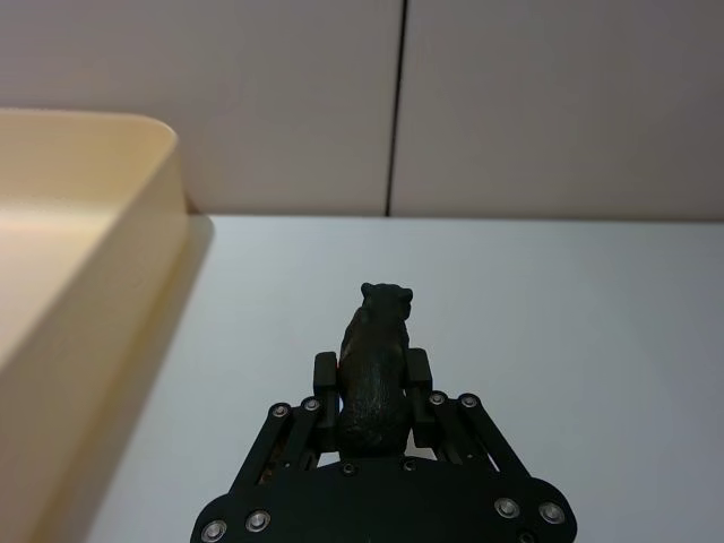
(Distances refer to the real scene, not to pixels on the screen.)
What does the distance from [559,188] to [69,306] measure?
0.349 m

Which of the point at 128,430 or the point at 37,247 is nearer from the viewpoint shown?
the point at 128,430

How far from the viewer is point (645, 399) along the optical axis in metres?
0.245

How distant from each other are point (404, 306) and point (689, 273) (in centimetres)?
27.9

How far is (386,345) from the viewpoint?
0.162 meters

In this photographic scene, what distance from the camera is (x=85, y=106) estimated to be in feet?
1.029

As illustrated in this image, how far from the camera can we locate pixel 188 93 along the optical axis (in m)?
0.309

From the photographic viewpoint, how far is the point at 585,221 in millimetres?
382

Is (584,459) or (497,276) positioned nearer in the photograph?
(584,459)

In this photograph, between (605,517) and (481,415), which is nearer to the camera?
(481,415)

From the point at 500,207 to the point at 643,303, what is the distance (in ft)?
0.427

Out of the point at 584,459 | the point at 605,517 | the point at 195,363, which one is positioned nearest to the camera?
the point at 605,517

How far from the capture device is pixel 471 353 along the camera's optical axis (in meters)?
0.269

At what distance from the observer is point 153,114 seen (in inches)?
12.57

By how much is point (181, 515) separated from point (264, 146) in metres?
0.248

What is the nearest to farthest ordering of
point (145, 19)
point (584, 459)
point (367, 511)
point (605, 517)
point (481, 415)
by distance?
point (367, 511), point (481, 415), point (605, 517), point (584, 459), point (145, 19)

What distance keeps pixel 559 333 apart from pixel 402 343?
0.163 m

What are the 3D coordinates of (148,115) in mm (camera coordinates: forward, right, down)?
(320, -153, -113)

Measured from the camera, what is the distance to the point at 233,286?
30.0 cm

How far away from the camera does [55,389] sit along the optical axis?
0.173 metres

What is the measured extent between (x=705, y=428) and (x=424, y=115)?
255 mm

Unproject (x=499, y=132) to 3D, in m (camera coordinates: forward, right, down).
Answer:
(0.333, 0.104, -0.104)

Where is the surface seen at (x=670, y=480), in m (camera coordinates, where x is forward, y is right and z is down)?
(0.211, 0.148, 0.100)
